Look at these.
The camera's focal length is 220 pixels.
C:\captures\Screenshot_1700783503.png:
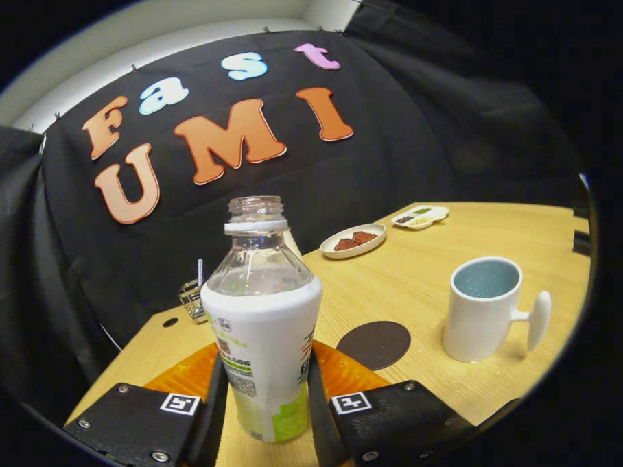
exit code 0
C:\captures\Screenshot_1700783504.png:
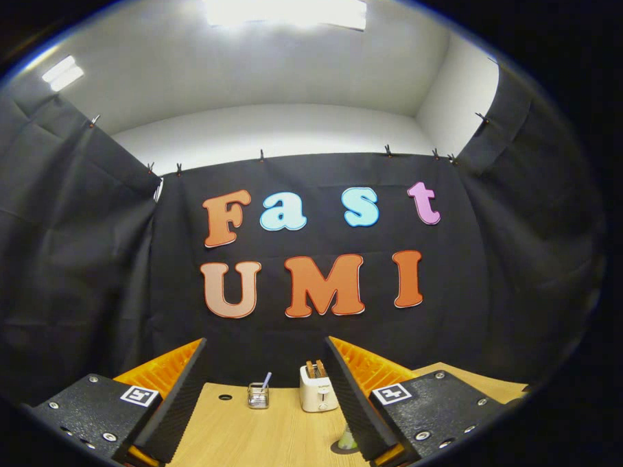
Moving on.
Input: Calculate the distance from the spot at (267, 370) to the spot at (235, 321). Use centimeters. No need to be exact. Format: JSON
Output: {"estimate_cm": 28}
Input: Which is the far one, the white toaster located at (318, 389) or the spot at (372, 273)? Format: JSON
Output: {"estimate": "spot at (372, 273)"}
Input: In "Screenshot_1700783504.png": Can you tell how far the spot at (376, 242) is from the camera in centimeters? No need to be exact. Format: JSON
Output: {"estimate_cm": 95}
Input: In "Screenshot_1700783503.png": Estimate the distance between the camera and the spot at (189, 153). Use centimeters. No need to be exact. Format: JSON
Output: {"estimate_cm": 60}
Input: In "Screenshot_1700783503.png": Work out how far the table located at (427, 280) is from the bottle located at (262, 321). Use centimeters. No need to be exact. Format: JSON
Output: {"estimate_cm": 30}
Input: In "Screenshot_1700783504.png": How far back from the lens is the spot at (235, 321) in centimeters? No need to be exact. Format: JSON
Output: {"estimate_cm": 81}
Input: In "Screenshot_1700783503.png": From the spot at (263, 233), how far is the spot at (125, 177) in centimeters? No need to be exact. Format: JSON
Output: {"estimate_cm": 79}
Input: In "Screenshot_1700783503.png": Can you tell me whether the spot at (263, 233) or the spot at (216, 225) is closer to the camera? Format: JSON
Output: {"estimate": "spot at (263, 233)"}
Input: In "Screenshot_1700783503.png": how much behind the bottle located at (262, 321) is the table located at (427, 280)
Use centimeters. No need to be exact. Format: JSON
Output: {"estimate_cm": 23}
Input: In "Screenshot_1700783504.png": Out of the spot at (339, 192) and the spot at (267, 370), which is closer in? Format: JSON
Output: {"estimate": "spot at (267, 370)"}
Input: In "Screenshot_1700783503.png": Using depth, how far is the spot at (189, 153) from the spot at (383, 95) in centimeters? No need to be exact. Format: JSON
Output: {"estimate_cm": 86}
